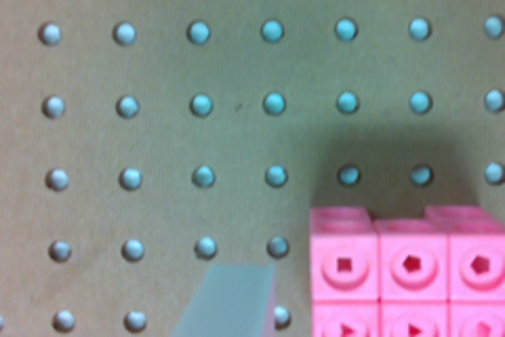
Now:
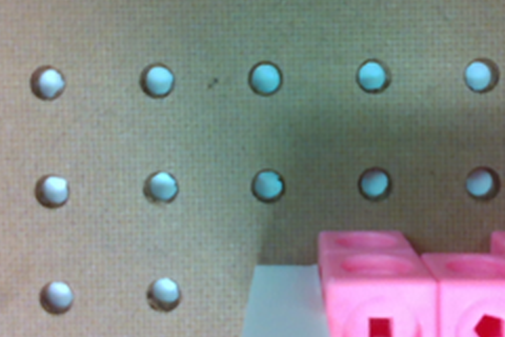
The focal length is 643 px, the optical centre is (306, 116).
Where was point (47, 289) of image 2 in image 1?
[126, 245]
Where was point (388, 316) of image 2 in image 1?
[349, 257]
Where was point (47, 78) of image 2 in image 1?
[126, 104]
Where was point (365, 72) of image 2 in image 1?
[342, 100]
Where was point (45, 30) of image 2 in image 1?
[126, 71]
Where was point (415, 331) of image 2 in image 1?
[365, 265]
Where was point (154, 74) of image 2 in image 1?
[198, 101]
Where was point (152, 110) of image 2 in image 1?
[197, 125]
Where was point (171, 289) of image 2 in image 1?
[210, 245]
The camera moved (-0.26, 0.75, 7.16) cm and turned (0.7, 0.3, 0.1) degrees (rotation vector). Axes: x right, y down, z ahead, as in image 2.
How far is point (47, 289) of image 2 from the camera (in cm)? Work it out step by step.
Match in image 1: (126, 245)
Lens distortion: small
Without the rotation = (126, 245) rotated by (-0.7, -0.3, -0.1) degrees = (122, 254)
Disparity in x = 122 − 47 = 75 px
Pixels from centre = 122 − 306 = -184 px
Depth = (focal length × move right − pixels from centre × move ahead) ÷ disparity = (643 × (-0.26) − (-184) × 7.16) ÷ 75 = (-167.18 − (-1317.44)) ÷ 75 = 1150.26 ÷ 75 = 15.3 cm
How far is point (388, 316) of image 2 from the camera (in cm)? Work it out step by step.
Match in image 1: (349, 257)
Lens distortion: small
Without the rotation = (349, 257) rotated by (-0.7, -0.3, -0.1) degrees = (346, 265)
Disparity in y = 265 − 316 = -51 px
Pixels from centre = 265 − 116 = 149 px
Depth = (focal length × move down − pixels from centre × move ahead) ÷ disparity = (643 × 0.75 − 149 × 7.16) ÷ (-51) = (482.25 − 1066.84) ÷ (-51) = -584.59 ÷ (-51) = 11.5 cm
